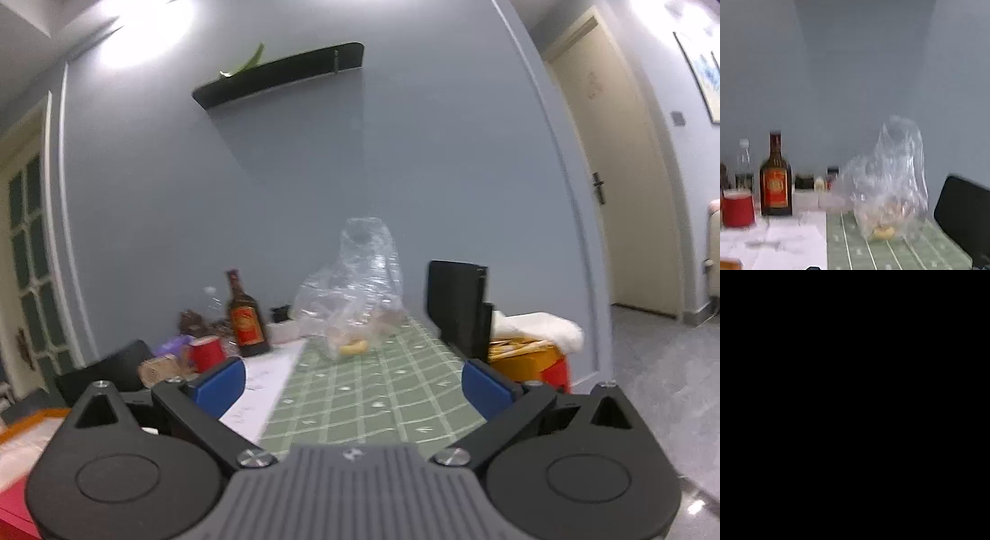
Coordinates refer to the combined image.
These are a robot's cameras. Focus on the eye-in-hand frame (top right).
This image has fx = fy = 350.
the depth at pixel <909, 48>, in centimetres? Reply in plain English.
The estimated depth of pixel <909, 48> from the camera is 120.0 cm.
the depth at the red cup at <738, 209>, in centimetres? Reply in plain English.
The z-distance from the camera to the red cup at <738, 209> is 86.7 cm.
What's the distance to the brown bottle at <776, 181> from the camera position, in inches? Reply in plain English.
The z-distance from the camera to the brown bottle at <776, 181> is 38.7 in.
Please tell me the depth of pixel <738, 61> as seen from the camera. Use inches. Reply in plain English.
The distance from the camera to pixel <738, 61> is 44.6 in.
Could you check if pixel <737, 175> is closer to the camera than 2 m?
yes
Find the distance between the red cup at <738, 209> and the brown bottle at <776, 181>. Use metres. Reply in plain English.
From the red cup at <738, 209> to the brown bottle at <776, 181> it is 0.152 m.
